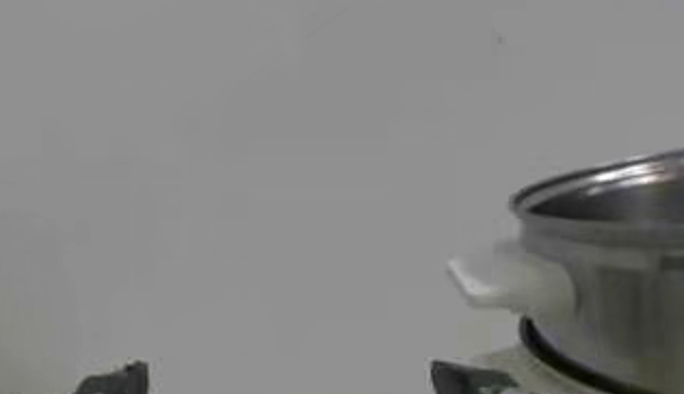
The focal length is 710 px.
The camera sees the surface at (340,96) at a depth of 65.1 cm.
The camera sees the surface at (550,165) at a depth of 66.4 cm.
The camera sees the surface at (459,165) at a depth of 66.1 cm.
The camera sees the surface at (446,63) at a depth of 65.0 cm.
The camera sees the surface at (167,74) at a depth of 64.3 cm.
